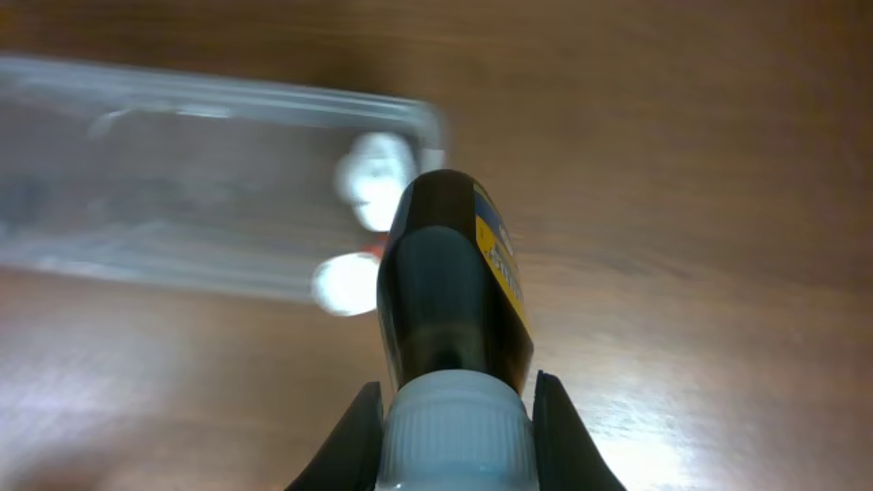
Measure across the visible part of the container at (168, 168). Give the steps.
Physical span ≈ 18.6 cm
Edge pixels: (201, 288), (224, 78)
Apparent span = √((224 - 201)² + (288 - 78)²) = 211 px
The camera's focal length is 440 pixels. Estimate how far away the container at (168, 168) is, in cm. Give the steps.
Distance = focal length · physical span / apparent span = 440 · 18.6 / 211 = 38.8 cm
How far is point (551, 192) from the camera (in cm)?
37.5
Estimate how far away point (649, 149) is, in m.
0.368
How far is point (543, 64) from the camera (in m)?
0.365
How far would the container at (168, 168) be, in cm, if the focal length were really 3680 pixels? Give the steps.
Distance = focal length · physical span / apparent span = 3680 · 18.6 / 211 = 324.4 cm
